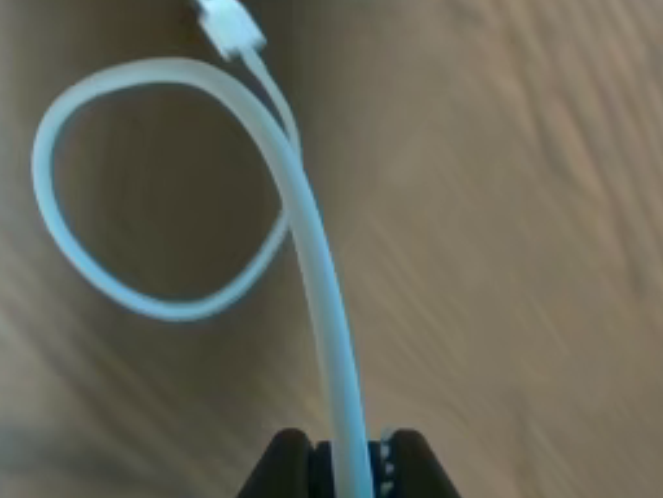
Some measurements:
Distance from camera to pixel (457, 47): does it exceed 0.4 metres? no
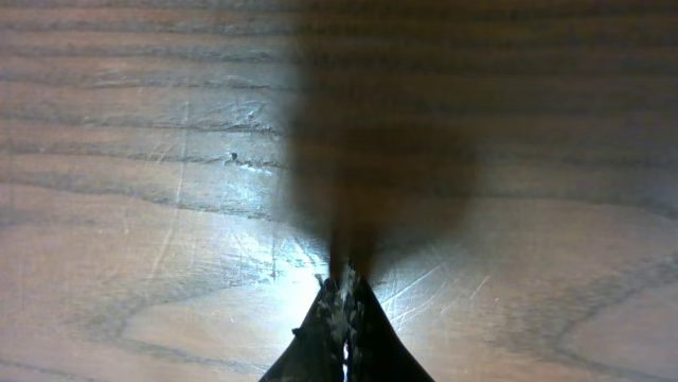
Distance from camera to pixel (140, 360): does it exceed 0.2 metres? no
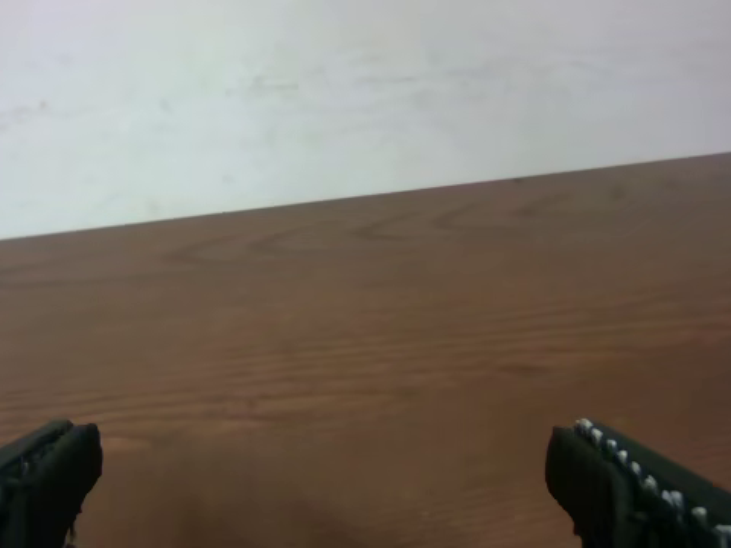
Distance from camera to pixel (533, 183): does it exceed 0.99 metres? no
